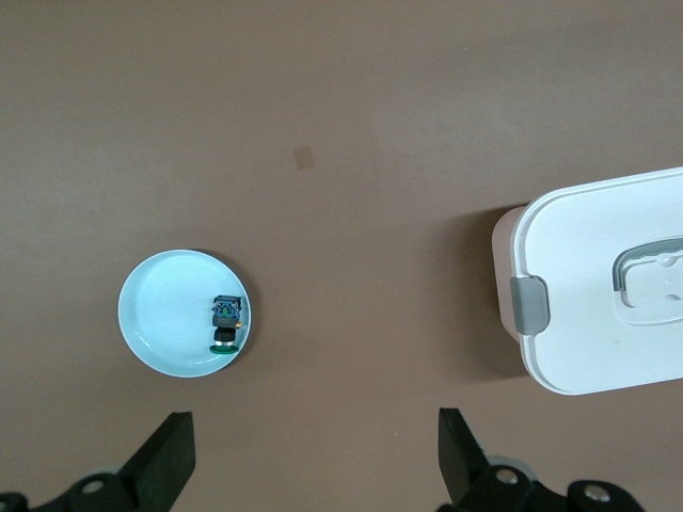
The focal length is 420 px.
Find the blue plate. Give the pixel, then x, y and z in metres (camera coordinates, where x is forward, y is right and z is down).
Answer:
(165, 320), at (0.593, -0.257, 0.086)

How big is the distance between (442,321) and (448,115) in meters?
0.29

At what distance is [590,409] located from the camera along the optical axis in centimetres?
63.3

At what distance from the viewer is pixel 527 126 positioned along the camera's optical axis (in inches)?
22.48

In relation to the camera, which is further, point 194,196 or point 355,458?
point 355,458

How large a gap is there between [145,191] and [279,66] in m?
0.25

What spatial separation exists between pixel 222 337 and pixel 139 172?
0.837ft

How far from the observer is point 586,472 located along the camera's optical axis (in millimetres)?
649

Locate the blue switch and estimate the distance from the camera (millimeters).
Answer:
(226, 324), 567 millimeters

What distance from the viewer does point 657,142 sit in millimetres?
578

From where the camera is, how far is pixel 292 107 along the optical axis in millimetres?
559

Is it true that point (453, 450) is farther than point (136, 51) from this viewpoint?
No

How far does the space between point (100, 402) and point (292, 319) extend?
1.035 feet

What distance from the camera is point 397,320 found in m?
0.61

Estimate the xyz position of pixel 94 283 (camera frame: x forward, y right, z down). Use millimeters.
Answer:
(586, -357, 32)

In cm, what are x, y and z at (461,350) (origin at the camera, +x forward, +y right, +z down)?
(61.5, 17.4, 13.4)

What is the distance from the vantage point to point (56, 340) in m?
0.60

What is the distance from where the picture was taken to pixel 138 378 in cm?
60.8
